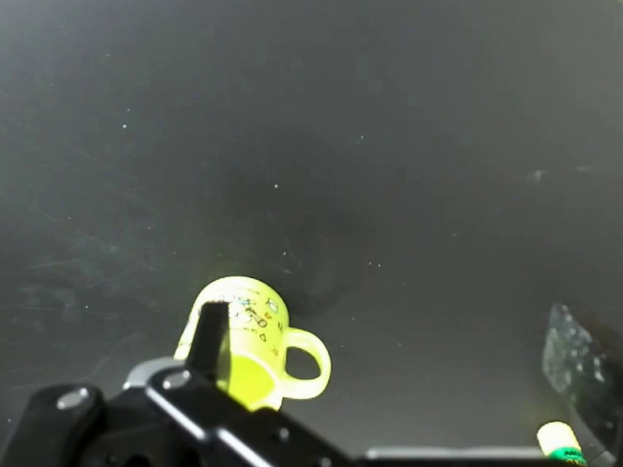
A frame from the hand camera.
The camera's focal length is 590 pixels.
farther from camera: the mug cup seen at 258,319 or point 551,415?
[A] the mug cup seen at 258,319
[B] point 551,415

[B]

farther from camera: point 607,167 or point 622,417?
[A] point 622,417
[B] point 607,167

[B]

Find the distance between the mug cup seen at 258,319 and point 387,165.
[A] 97 mm
[B] 152 mm

[B]

What's the straight distance from point 483,145 over to point 571,8?
[A] 101 mm
[B] 177 mm
[C] 311 mm
[D] 57 mm

[A]

How long would a straight line from point 557,100 to point 622,417 be?
[A] 3425 mm
[B] 334 mm
[C] 726 mm
[D] 1576 mm

[B]

What's the range from the camera to point 387,165?
[A] 279 mm
[B] 175 mm
[C] 444 mm

[C]

Would you say point 483,145 sits under 200 mm away from the camera?
[A] No
[B] Yes

[A]

